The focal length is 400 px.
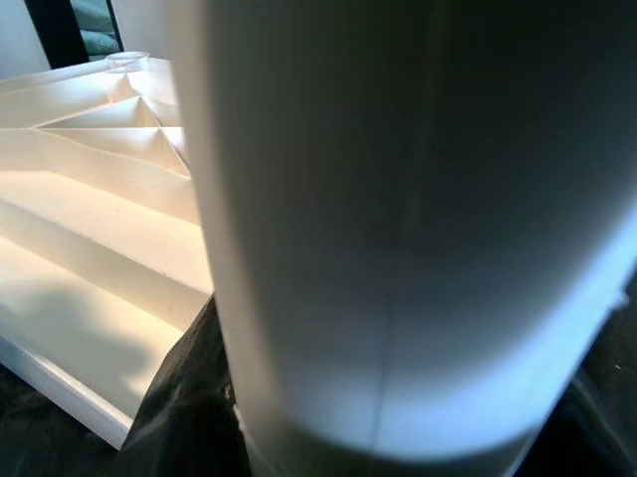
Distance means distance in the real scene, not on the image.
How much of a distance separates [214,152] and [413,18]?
33mm

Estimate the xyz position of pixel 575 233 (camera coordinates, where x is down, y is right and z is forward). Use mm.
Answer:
(0, 35, 54)

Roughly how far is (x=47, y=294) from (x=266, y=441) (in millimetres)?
166

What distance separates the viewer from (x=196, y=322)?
7.1 centimetres

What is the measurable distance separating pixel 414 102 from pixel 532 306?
0.034 meters

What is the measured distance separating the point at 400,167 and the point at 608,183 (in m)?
0.028

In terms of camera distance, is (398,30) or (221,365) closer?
(398,30)

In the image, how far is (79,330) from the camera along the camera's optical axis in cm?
16.4

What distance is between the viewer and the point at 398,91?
4.4 centimetres

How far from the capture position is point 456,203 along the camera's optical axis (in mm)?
48

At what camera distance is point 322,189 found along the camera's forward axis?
0.050 m

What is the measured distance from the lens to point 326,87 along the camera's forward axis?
0.153 feet

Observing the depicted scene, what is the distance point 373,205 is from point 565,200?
0.081 ft

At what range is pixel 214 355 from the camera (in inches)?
2.54

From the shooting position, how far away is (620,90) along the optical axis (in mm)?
46

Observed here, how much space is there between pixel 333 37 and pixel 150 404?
5.7 centimetres

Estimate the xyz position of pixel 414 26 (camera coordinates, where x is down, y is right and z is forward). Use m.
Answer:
(-0.022, 0.010, 0.042)

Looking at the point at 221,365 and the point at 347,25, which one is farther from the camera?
the point at 221,365

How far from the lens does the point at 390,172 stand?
47mm

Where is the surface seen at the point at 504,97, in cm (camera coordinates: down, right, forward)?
(-1.5, 2.0, 4.4)
